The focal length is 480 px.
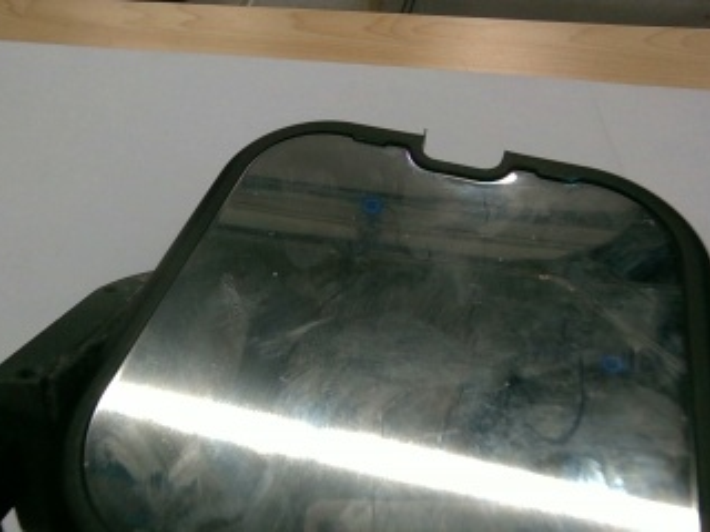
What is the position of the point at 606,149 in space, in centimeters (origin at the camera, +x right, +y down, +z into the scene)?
(10.6, -4.9, 20.3)

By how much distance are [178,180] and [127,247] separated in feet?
0.123

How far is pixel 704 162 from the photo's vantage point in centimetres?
19.7

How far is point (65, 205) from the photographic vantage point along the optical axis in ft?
0.651

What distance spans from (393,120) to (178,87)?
0.112 meters

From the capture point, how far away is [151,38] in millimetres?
308

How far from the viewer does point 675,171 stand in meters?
0.194

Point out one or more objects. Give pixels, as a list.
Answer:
- glossy mirror (400,355)

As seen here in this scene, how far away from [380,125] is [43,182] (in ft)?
0.494

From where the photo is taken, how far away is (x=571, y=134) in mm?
210

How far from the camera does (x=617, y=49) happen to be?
10.77 inches

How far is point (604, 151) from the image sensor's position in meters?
0.202

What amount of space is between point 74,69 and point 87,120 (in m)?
0.049

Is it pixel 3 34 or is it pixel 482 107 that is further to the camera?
pixel 3 34

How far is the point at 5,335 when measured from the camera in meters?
0.164

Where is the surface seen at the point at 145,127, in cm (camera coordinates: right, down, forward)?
(-9.9, -6.6, 22.5)

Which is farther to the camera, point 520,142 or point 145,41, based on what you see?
point 145,41
